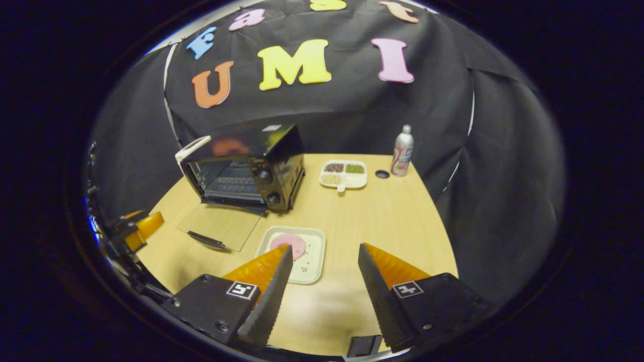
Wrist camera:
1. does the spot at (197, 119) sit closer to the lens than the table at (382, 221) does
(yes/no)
no
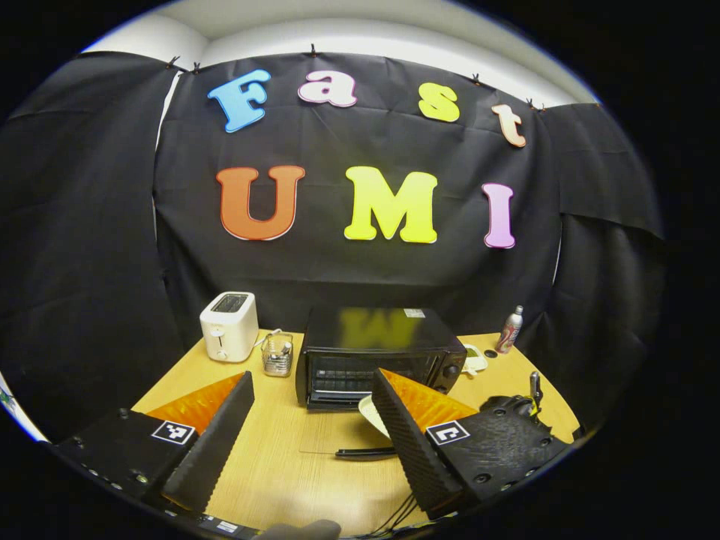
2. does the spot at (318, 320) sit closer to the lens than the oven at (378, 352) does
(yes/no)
no
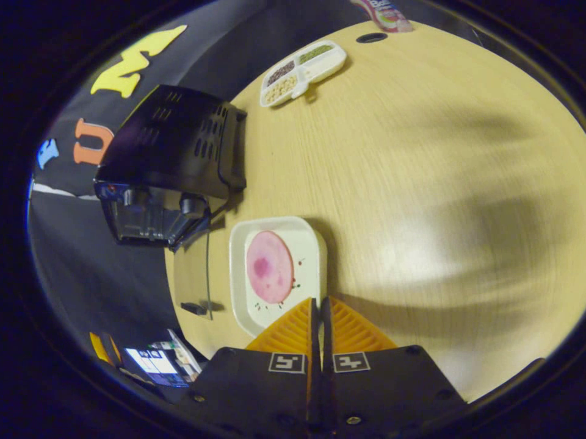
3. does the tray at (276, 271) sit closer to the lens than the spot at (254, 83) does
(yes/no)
yes
